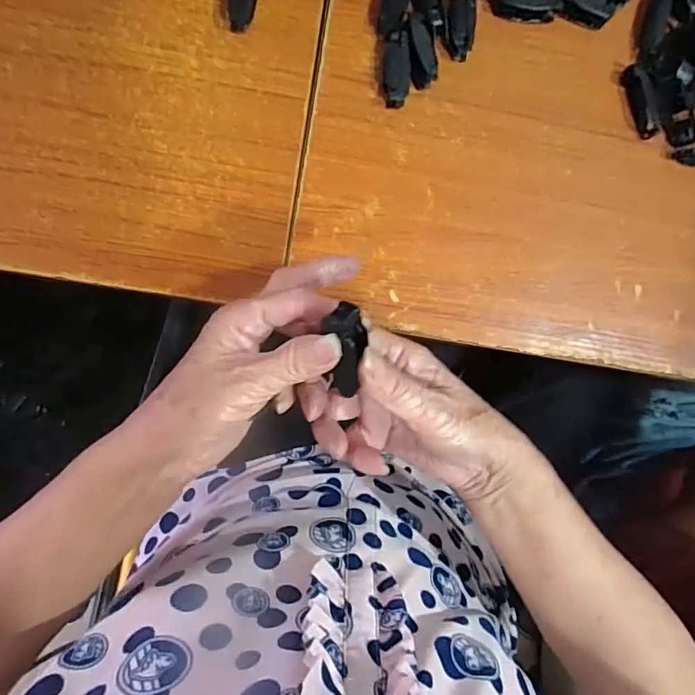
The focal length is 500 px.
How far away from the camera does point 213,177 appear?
1.207 feet

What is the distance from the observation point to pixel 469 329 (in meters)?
0.386

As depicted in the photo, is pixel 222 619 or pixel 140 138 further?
pixel 140 138

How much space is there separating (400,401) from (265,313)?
0.086 metres

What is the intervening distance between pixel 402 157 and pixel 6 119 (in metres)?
0.283

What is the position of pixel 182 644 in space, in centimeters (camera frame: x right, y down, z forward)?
(-8.1, 14.5, 24.7)

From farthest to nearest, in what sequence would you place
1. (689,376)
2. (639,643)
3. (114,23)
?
(689,376) → (114,23) → (639,643)

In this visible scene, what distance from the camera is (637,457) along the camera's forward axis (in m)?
0.592

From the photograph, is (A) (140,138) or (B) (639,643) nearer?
(B) (639,643)

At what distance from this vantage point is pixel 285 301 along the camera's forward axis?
268 millimetres

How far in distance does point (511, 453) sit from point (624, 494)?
0.354 metres

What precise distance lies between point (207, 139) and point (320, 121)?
0.084 meters

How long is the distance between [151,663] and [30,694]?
4.9 cm

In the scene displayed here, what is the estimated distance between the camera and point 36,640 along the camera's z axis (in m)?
0.270

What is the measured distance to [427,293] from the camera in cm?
38.3

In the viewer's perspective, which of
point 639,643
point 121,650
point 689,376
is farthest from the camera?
point 689,376

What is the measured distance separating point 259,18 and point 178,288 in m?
0.206

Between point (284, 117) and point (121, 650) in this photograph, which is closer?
point (121, 650)

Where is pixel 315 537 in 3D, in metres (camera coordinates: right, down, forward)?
(-0.021, 0.124, 0.329)

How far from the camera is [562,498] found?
306 mm

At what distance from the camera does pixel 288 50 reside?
1.215 ft

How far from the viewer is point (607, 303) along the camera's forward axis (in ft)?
1.300

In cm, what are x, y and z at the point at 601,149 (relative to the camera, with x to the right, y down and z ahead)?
(20.0, -15.6, 39.6)
